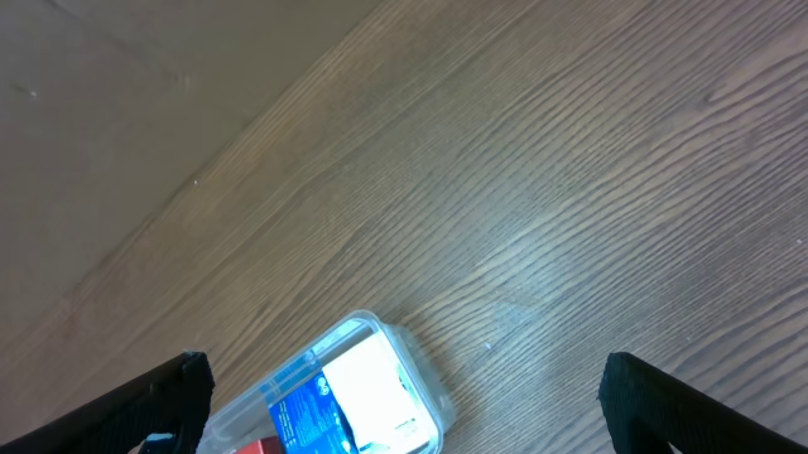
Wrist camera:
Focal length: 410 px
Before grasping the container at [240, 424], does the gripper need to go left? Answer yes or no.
Yes
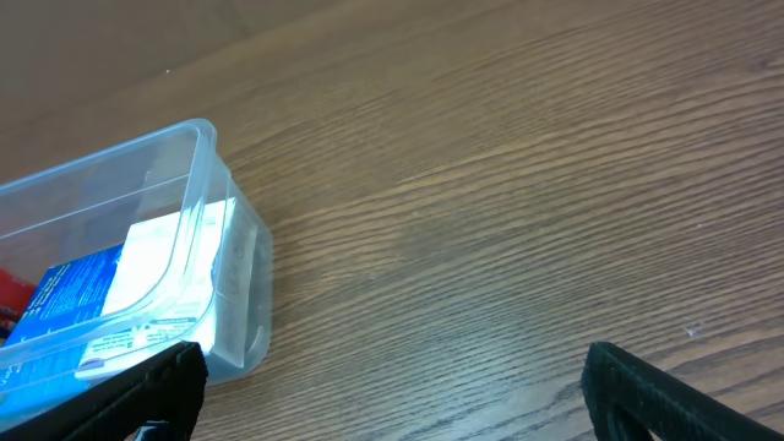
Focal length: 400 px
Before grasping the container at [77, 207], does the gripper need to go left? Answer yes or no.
Yes
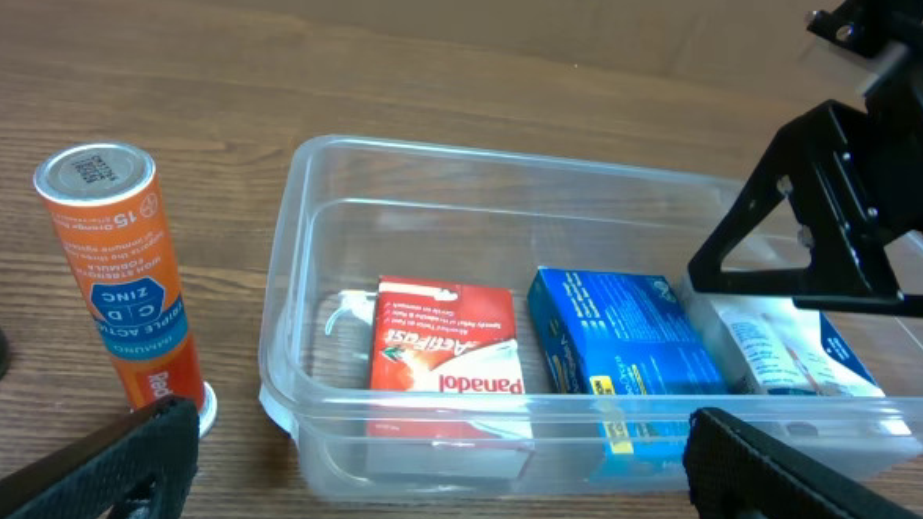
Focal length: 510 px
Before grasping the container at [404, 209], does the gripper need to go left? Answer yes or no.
Yes
